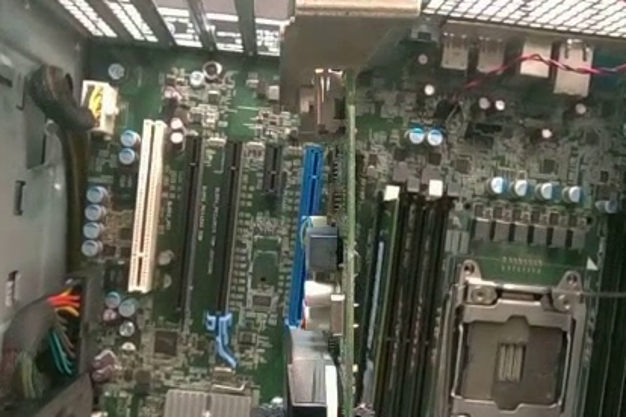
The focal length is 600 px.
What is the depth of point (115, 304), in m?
0.303
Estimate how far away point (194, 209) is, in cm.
30.7
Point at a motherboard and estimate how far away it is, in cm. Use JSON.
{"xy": [525, 222], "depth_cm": 31.3}
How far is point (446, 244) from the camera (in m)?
0.313
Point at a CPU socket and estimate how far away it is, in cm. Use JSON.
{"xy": [511, 339], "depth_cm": 31.4}
